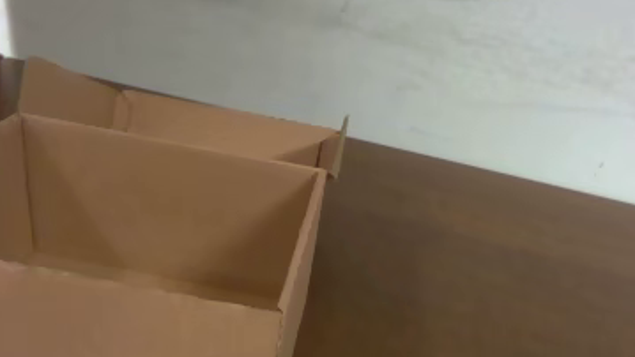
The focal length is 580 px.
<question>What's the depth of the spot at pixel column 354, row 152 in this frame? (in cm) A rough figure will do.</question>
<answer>61 cm</answer>
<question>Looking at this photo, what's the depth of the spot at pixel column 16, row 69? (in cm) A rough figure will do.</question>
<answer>70 cm</answer>
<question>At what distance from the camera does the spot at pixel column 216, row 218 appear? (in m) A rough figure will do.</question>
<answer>0.37 m</answer>
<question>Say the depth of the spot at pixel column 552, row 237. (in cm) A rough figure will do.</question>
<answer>50 cm</answer>
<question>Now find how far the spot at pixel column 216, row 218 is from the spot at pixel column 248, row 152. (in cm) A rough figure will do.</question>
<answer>12 cm</answer>
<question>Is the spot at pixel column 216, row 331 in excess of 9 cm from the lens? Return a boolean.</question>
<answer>true</answer>
